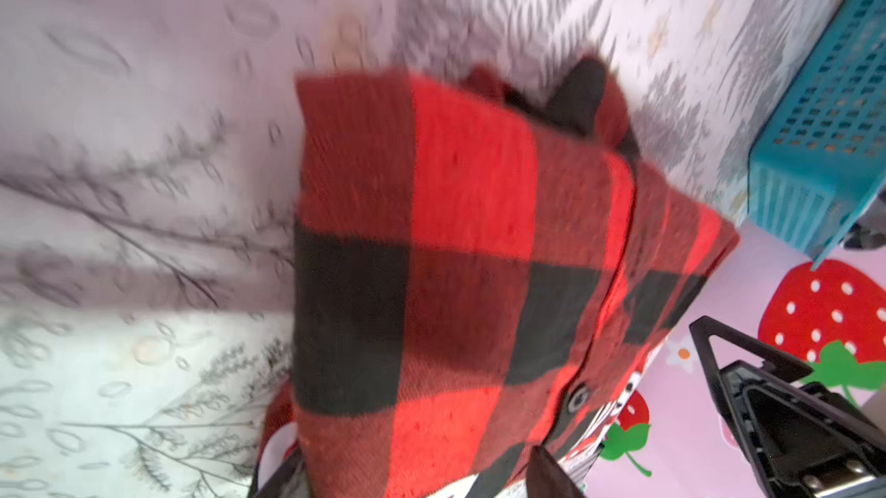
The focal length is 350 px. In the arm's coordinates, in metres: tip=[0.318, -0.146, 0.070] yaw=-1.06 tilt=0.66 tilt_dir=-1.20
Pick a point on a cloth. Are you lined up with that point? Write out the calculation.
Cloth: at (504, 256)
Spot straight below the gripper: (397, 433)
Error right in the image: about 0.037 m
Error up in the image: about 0.042 m
Image right, in the arm's axes = (cos(yaw), sin(yaw)) = (cos(-1.06), sin(-1.06)) = (0.489, -0.872)
Image up, in the arm's axes = (-sin(yaw), cos(yaw)) = (0.872, 0.489)
Move = error right * image right + error up * image up = 0.037 * (0.489, -0.872) + 0.042 * (0.872, 0.489) = (0.055, -0.012) m
New position = tip + move = (0.318, -0.146) + (0.055, -0.012) = (0.373, -0.158) m
Length of the move = sqrt(0.055^2 + (-0.012)^2) = 0.056 m
Lined up (within 0.02 m)? 0.056 >= 0.02, so no
